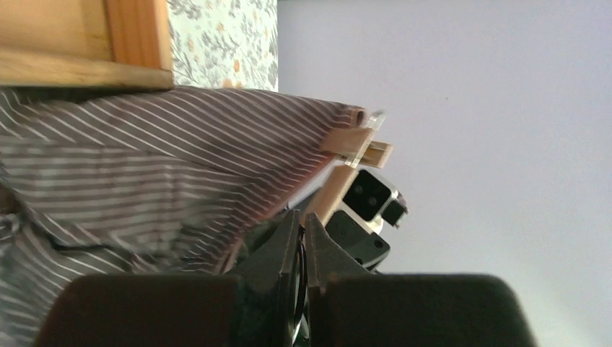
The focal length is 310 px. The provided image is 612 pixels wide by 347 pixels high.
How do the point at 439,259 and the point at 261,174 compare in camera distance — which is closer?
the point at 261,174

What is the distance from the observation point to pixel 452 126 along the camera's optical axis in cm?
71.8

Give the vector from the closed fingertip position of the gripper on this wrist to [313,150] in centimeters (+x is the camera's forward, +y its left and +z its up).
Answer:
(7.7, -0.7, 3.9)

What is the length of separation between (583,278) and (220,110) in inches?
35.55

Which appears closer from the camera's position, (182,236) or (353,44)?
(182,236)

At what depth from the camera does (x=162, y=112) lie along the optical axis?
0.231m

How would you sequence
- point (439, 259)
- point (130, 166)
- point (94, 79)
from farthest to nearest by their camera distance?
point (439, 259) > point (130, 166) > point (94, 79)

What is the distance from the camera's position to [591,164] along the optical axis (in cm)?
67.1

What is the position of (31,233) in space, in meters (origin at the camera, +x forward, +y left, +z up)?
(0.206, 0.185, -0.038)

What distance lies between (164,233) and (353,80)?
616 mm

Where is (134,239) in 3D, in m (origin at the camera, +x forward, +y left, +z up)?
(0.225, 0.126, -0.046)

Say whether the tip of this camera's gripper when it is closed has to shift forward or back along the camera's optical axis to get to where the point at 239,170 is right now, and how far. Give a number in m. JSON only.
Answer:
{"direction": "forward", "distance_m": 0.091}

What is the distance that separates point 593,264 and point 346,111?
2.709 ft

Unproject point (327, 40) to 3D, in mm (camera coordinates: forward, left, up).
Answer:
(737, -48, 322)

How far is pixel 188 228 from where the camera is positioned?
23.9cm

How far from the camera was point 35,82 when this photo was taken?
163mm

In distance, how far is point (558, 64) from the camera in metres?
0.654

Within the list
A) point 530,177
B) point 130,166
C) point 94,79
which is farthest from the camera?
point 530,177

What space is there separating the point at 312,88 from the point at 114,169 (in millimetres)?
600

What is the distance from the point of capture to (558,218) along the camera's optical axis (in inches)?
27.70

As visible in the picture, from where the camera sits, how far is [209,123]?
0.237 metres

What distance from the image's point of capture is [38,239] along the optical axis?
206 mm

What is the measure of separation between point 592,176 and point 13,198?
94.8 cm

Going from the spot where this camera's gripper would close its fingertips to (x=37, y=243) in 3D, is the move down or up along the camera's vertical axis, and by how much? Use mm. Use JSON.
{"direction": "down", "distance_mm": 25}

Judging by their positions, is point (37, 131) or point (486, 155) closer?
point (37, 131)

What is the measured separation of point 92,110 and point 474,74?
731 mm

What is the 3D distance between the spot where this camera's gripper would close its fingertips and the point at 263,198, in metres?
0.091
